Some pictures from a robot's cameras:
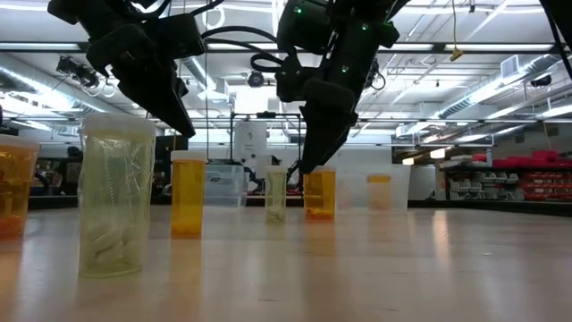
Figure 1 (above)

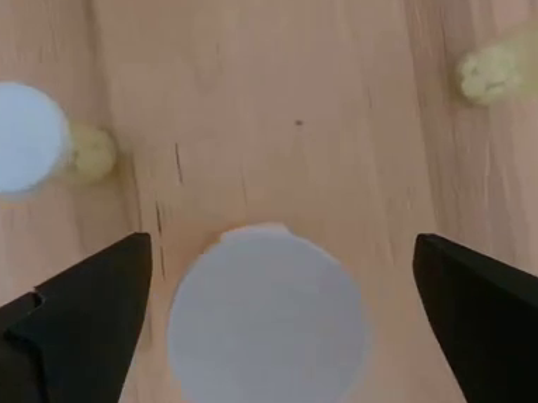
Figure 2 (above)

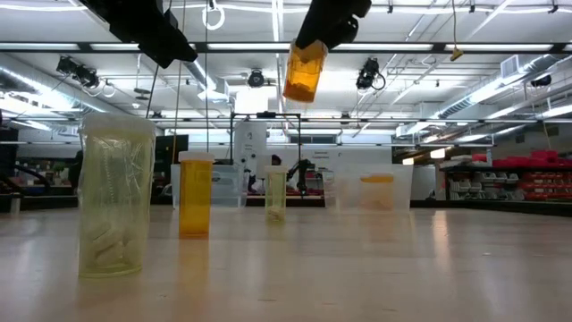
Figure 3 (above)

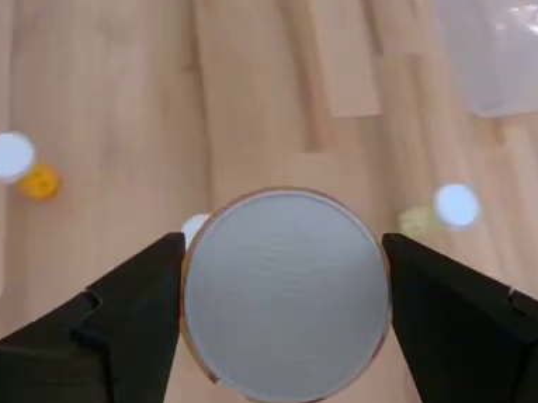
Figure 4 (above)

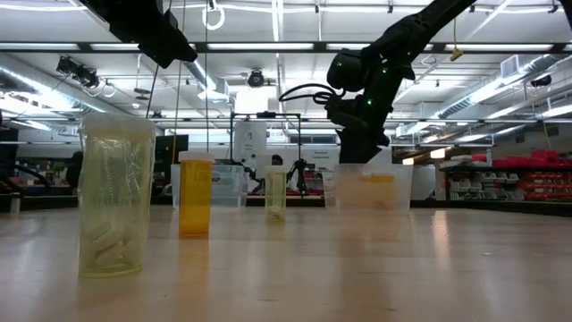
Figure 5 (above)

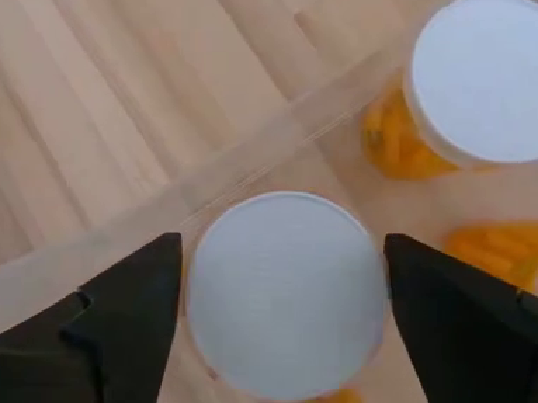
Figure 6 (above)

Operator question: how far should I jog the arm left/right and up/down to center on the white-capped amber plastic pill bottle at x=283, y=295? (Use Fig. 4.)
Translate 3 millimetres to the left and 3 millimetres down.

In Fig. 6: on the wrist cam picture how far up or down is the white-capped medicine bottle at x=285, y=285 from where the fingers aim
Go 4 millimetres down.

